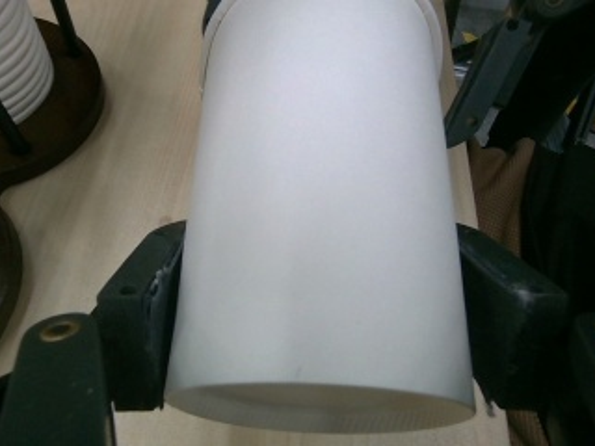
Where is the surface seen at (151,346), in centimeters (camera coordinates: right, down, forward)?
(-2.5, 2.1, 6.7)

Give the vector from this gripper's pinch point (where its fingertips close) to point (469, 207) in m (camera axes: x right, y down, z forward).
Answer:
(0.085, -0.016, 0.099)

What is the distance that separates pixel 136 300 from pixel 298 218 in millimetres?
29

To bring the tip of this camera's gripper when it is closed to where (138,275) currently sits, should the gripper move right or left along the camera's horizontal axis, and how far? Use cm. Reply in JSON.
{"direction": "left", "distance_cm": 3.1}

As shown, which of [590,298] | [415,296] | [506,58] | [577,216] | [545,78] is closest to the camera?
[415,296]

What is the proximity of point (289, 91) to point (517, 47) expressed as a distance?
0.08 m

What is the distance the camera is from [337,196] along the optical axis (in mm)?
65

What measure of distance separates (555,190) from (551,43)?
0.548 ft

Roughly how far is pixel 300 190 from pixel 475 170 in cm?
26.5

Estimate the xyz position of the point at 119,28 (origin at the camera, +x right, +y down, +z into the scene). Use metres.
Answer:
(-0.106, -0.116, 0.233)

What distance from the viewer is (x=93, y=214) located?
0.17m

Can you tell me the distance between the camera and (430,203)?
0.07m

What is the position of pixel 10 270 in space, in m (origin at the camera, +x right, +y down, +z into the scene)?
(-0.110, 0.018, 0.147)

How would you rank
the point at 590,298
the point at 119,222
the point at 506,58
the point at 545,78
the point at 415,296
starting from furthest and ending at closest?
1. the point at 545,78
2. the point at 590,298
3. the point at 119,222
4. the point at 506,58
5. the point at 415,296

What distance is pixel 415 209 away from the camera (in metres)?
0.07

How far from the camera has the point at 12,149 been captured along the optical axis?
0.540 feet

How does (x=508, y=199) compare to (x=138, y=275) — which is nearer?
(x=138, y=275)

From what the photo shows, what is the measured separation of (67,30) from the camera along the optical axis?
19.0cm

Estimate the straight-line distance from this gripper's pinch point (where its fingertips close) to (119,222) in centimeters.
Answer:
10.2

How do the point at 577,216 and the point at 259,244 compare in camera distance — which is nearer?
the point at 259,244

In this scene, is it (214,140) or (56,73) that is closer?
(214,140)

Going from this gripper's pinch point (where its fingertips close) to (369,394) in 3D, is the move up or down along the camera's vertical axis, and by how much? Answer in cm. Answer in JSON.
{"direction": "down", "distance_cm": 1.9}

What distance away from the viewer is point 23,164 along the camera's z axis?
6.61 inches

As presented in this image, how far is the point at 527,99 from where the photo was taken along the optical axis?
1.392 feet

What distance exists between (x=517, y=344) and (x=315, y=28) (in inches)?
2.59

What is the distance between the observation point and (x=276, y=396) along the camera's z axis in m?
0.07

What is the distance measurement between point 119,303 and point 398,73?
0.212ft
